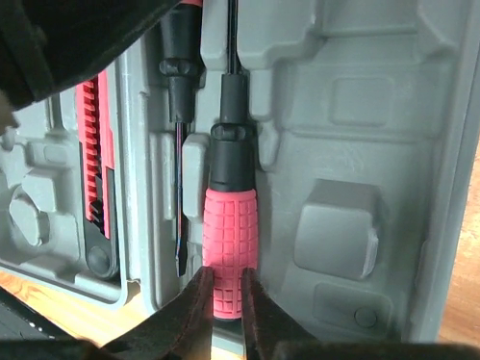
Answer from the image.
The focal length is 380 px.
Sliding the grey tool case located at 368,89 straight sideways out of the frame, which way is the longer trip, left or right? Left.
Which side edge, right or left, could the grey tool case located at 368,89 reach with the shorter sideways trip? Right.
